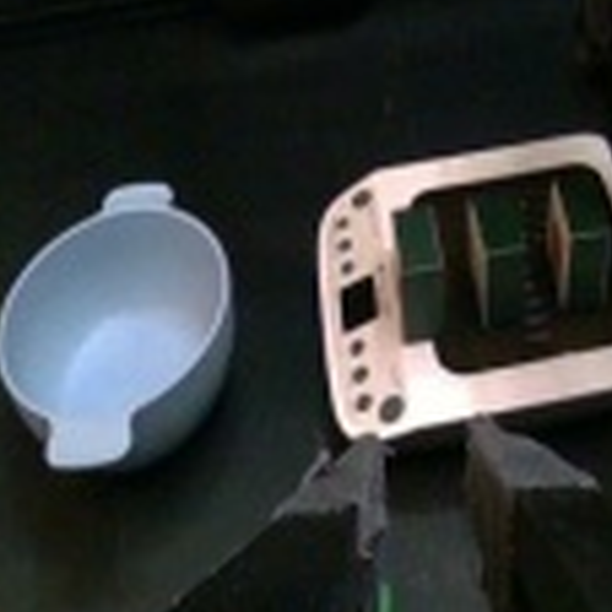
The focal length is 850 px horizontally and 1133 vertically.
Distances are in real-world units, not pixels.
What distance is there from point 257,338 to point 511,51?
0.885ft

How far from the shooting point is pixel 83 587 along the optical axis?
41.7 centimetres

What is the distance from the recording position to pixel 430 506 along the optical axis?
0.411 meters

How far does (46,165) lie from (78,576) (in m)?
0.282

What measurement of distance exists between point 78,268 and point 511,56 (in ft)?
1.071

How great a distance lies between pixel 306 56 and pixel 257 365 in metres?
0.244

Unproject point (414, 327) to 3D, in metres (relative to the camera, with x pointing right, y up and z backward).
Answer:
(0.055, -0.008, -0.427)

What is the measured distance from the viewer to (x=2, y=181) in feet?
2.056

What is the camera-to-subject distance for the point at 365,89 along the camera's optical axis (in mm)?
620

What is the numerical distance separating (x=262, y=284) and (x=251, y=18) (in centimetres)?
23.2

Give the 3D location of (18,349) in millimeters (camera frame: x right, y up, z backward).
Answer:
(-151, -18, -466)

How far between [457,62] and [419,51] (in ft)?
0.102

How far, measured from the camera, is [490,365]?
0.416 metres

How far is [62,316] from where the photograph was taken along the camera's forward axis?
0.494m

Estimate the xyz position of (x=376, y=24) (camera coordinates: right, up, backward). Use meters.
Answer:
(0.056, 0.164, -0.669)

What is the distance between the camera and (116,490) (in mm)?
448

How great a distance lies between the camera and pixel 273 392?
467 mm

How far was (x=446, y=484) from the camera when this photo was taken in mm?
417
